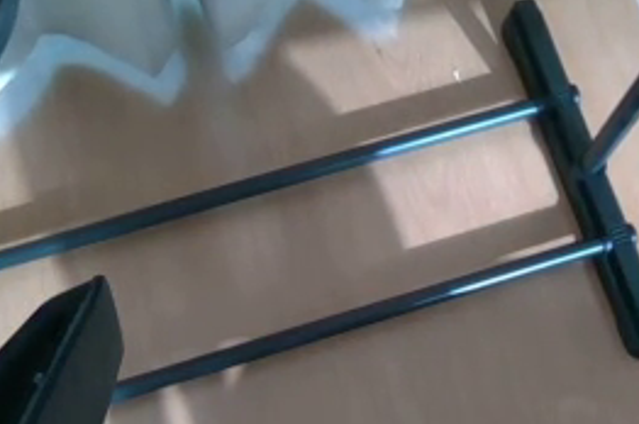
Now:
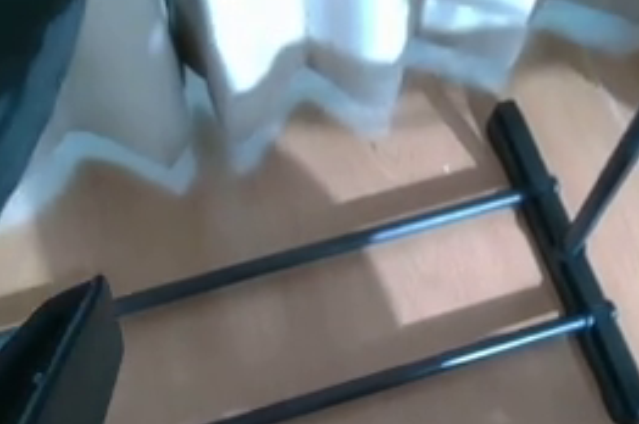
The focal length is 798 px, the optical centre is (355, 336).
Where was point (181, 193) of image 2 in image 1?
[169, 103]
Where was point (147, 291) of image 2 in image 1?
[135, 213]
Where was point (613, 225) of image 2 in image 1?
[637, 141]
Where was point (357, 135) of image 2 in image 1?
[361, 37]
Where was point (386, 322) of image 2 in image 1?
[391, 245]
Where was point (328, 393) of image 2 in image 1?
[328, 322]
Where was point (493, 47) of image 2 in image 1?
out of view
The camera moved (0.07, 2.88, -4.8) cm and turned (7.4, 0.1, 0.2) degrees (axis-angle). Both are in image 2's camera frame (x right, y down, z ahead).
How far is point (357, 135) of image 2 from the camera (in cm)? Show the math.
Same point in image 1: (361, 37)
Lens distortion: small
Without the rotation = (361, 37) rotated by (-7.4, -0.1, -0.2) degrees = (359, 150)
Parallax in y = 150 - 135 = 15 px
Pixels from centre = 150 - 336 = -186 px
Depth = (focal length × move down - pixels from centre × move ahead) / parallax = (798 × 2.88 - (-186) × (-4.8)) / 15 = (2298.24 - 892.8) / 15 = 1405.44 / 15 = 93.7 cm
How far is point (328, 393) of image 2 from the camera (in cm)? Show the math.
Same point in image 1: (328, 322)
Lens distortion: small
Without the rotation = (328, 322) rotated by (-7.4, -0.1, -0.2) degrees = (327, 426)
Parallax in y = 426 - 393 = 33 px
Pixels from centre = 426 - 336 = 90 px
Depth = (focal length × move down - pixels from centre × move ahead) / parallax = (798 × 2.88 - 90 × (-4.8)) / 33 = (2298.24 - (-432)) / 33 = 2730.24 / 33 = 82.7 cm
